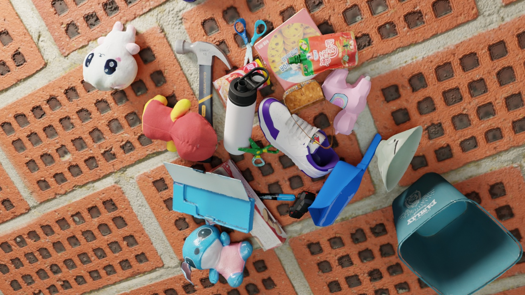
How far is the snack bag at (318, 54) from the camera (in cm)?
84.0
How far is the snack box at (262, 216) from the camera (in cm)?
101.9
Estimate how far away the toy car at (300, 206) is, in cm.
99.8
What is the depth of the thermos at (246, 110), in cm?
88.9
